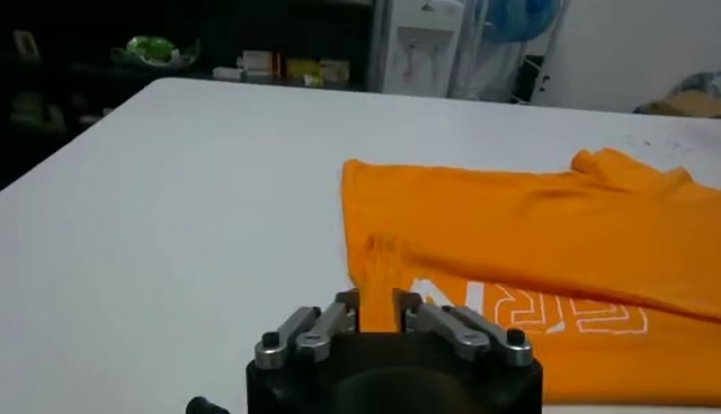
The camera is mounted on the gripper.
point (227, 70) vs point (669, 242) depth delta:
1.37 meters
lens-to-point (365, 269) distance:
0.31 meters
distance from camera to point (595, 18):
1.86 meters
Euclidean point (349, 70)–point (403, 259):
1.75 meters
